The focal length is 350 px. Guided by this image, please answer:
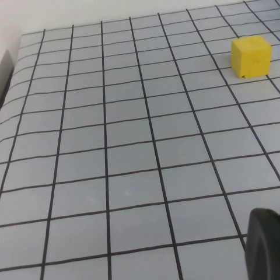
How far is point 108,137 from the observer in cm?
38.1

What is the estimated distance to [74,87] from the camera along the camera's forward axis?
473mm

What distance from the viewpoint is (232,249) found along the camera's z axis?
0.856ft

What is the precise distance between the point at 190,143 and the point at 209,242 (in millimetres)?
118

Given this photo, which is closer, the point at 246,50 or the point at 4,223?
the point at 4,223

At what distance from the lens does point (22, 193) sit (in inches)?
12.87

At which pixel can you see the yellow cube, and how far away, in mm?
(251, 55), 435 mm

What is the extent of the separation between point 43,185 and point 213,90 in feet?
0.757

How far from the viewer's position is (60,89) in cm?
47.1

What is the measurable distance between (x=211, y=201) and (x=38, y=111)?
0.803 feet

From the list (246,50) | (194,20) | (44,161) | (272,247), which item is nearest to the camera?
(272,247)

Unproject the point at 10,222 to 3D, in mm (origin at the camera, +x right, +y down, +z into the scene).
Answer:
(-109, 70, 302)

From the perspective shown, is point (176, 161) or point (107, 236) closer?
point (107, 236)

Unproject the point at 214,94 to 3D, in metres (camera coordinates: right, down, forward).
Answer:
(0.089, -0.054, 0.427)

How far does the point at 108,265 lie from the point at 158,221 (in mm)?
52

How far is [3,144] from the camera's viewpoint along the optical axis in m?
0.389

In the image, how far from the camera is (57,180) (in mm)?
336

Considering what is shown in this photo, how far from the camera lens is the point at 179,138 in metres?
0.368
